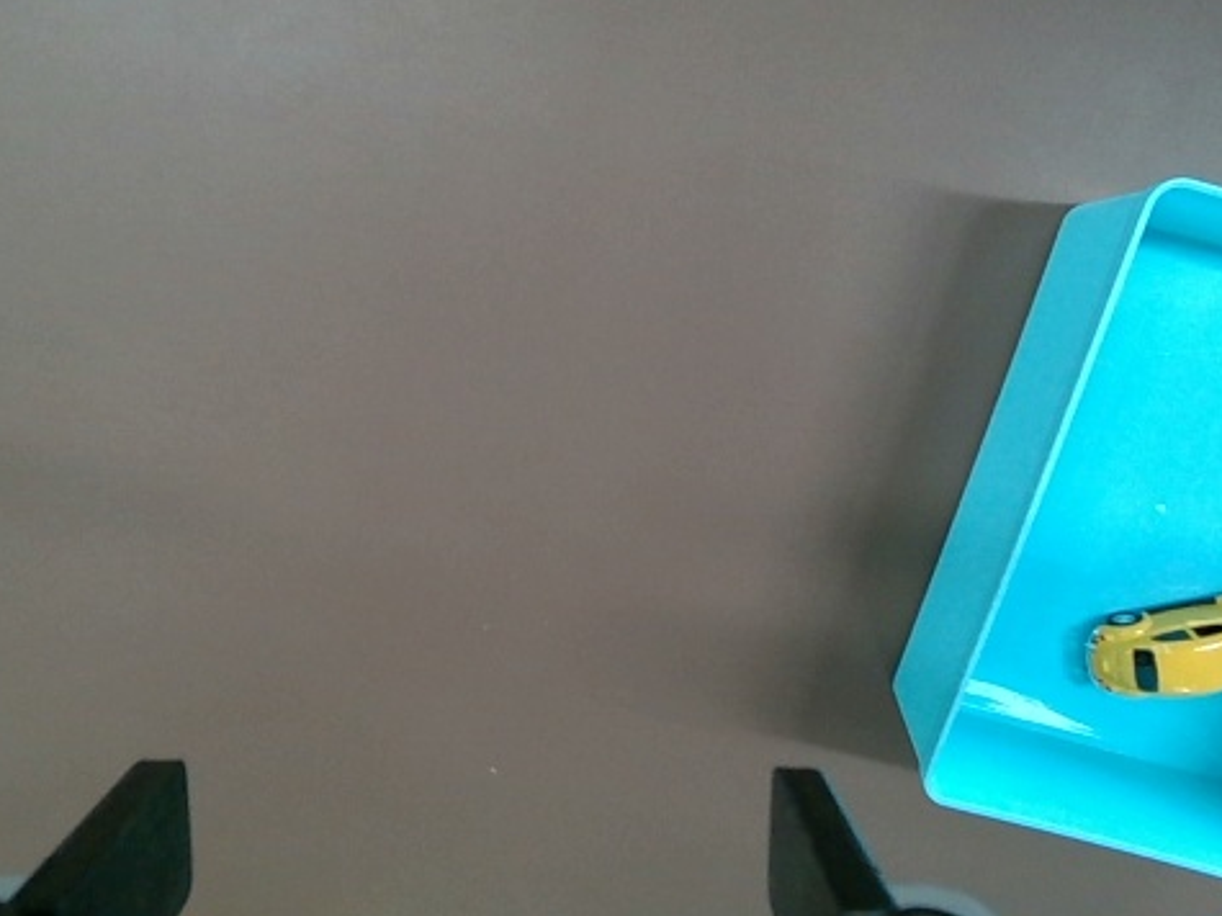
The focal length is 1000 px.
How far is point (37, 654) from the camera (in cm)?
62.6
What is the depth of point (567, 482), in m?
0.583
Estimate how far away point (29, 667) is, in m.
0.628
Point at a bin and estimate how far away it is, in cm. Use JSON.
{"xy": [1009, 554], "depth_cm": 46.2}
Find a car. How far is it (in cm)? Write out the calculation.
Location: (1189, 649)
Endpoints: (1178, 605), (1197, 696)
Size in pixels = √((1197 − 1178)² + (696 − 605)²) = 93 px
True size ≈ 5.0 cm
Distance from the camera = focal length × true size ÷ size in pixels = 1000 × 5.0 ÷ 93 = 53.8 cm
